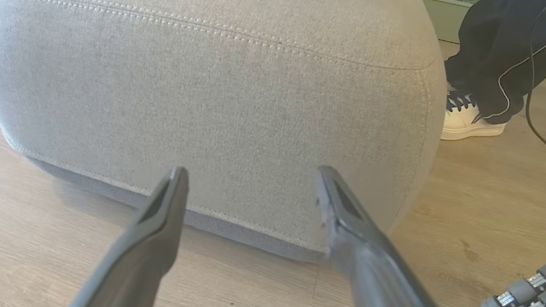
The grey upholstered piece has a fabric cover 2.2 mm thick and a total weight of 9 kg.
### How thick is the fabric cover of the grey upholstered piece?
The fabric cover is 2.2 mm thick.

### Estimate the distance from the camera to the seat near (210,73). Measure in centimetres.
30.0 cm or so.

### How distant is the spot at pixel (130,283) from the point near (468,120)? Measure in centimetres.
Looks like 95.6 cm.

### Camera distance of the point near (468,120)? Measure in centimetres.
I'd say 85.4 cm.

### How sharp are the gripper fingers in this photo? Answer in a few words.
Slightly soft and blurry

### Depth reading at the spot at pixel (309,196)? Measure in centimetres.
34.1 cm from the camera.

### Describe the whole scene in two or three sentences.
A large, rounded piece of furniture covered in grey fabric stands on a light wood-look floor, with two dark gripper fingers pointing towards it from the bottom of the view. At the upper right, part of a person in dark trousers and pale shoes is visible, along with a thin cable.

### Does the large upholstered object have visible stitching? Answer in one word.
Yes

